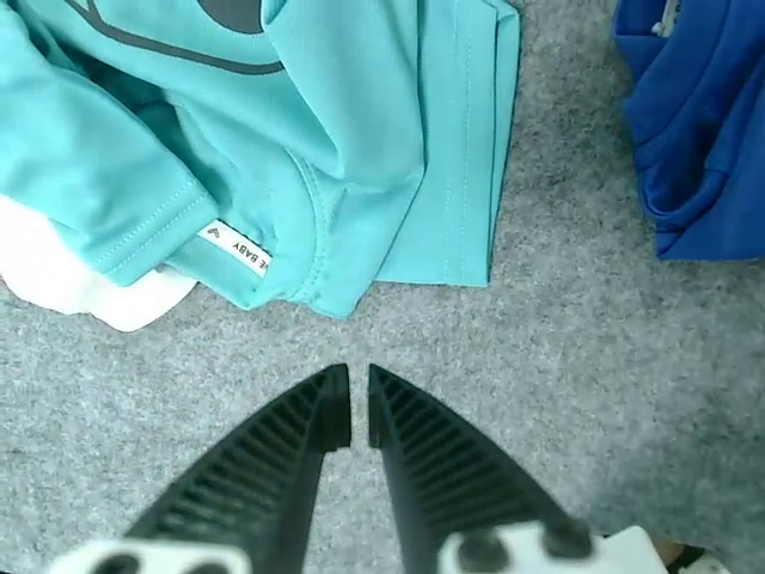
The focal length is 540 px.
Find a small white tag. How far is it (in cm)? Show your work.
Location: (219, 233)
Endpoints: (207, 226), (266, 266)
Apparent span = sqrt((266 - 207)**2 + (266 - 226)**2) = 71 px
True span ~ 3.1 cm
Depth = focal length * true span / apparent span = 540 * 3.1 / 71 = 23.6 cm
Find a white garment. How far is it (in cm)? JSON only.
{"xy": [41, 269], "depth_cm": 22.4}
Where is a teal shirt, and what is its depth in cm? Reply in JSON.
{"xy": [338, 128], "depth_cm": 19.6}
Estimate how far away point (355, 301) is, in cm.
23.5
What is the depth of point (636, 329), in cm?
22.6
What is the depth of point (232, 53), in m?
0.195
